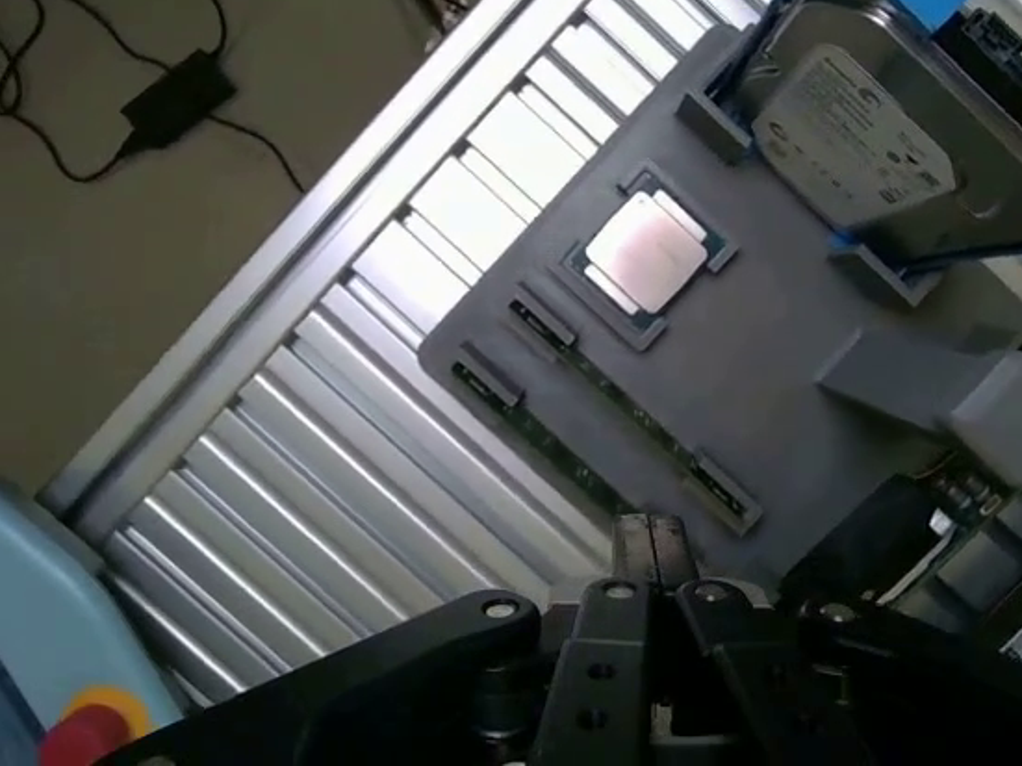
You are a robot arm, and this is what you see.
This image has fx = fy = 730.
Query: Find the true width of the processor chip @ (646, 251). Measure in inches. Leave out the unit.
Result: 1.9
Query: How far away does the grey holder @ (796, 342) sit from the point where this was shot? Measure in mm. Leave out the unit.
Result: 328
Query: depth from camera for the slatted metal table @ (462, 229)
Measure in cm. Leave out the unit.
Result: 33.5
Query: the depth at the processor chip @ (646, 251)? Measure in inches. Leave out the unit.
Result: 12.4
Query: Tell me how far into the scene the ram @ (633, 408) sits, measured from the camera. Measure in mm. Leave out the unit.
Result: 328
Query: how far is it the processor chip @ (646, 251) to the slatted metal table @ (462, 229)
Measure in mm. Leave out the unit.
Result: 86
